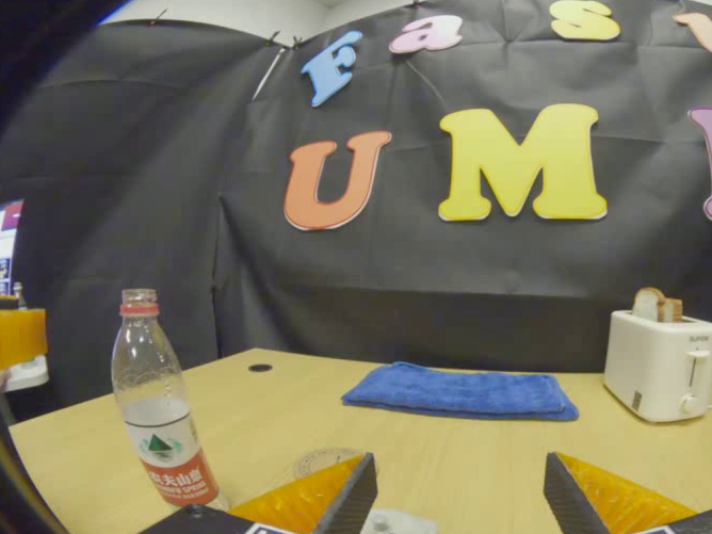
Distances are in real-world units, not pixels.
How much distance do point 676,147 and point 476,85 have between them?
52.4 centimetres

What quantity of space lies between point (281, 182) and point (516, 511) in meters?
1.072

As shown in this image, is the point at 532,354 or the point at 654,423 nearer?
the point at 654,423

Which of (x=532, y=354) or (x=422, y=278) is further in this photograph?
(x=422, y=278)

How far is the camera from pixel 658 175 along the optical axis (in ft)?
1.532

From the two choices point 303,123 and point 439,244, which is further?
point 303,123

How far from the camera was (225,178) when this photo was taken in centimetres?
116.4

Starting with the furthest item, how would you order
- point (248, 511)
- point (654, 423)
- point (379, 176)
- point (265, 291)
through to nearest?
1. point (265, 291)
2. point (379, 176)
3. point (654, 423)
4. point (248, 511)

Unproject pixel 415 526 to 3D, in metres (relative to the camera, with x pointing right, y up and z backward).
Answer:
(0.019, -0.169, -0.145)

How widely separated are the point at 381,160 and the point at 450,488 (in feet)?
2.744

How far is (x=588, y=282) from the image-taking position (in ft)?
1.805

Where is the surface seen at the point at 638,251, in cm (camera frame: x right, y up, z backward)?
(52.9, 5.4, -49.2)

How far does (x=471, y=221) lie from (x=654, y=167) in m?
0.429

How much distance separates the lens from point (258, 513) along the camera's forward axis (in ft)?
0.279

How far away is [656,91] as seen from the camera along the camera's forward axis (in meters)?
0.468

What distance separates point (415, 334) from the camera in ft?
2.469

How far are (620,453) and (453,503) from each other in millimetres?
223

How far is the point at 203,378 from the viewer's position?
68.9 centimetres

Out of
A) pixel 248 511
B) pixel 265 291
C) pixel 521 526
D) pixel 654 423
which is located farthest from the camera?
pixel 265 291

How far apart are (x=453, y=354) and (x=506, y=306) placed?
0.562 ft

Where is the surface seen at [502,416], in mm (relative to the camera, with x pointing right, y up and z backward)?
(202, -247, -420)

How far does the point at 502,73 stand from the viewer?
2.351 ft

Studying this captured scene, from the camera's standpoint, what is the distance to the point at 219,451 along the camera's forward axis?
37.9 cm
